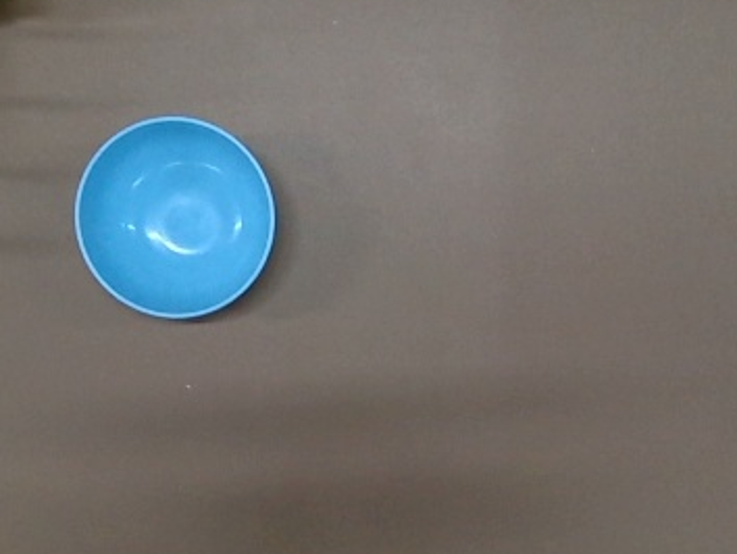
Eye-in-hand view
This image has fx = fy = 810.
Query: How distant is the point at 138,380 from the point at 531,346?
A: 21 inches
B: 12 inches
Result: B
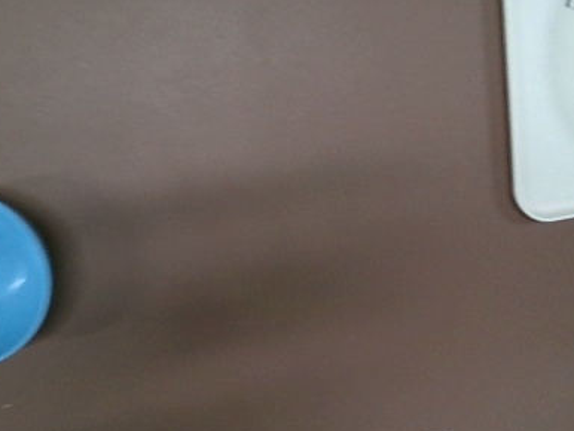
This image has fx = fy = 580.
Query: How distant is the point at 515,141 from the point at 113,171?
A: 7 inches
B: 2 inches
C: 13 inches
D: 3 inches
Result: C
